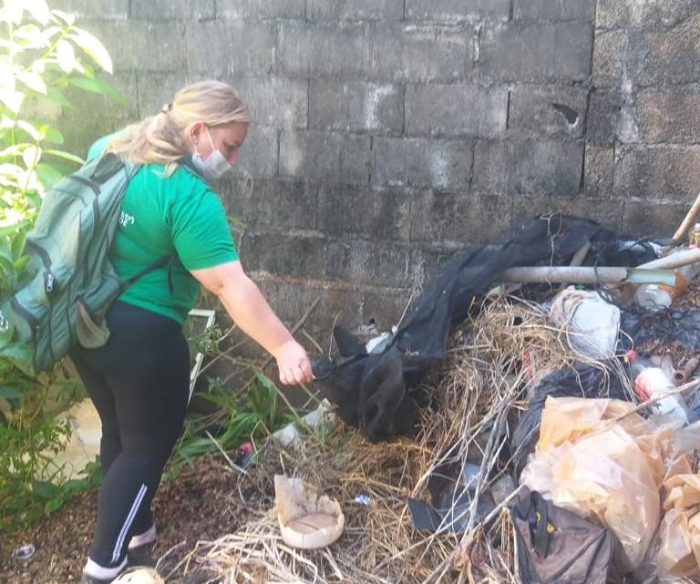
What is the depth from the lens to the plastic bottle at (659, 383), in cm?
245.5
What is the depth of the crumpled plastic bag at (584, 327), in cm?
269.3
